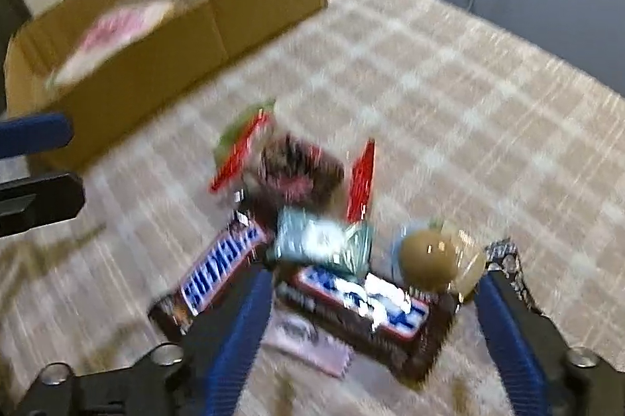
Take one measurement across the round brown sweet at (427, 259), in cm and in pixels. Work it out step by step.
Real size: about 2.7 cm
Edge pixels: (397, 259), (458, 259)
Size in pixels = 458 - 397 = 61 px
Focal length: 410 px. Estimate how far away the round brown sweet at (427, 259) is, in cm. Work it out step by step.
Depth = focal length * real size / size in pixels = 410 * 2.7 / 61 = 18.1 cm
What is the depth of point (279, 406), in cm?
15.3
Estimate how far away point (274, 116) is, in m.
0.25
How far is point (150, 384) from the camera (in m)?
0.06
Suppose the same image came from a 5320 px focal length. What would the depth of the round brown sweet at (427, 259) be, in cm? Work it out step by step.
Depth = focal length * real size / size in pixels = 5320 * 2.7 / 61 = 235.5 cm
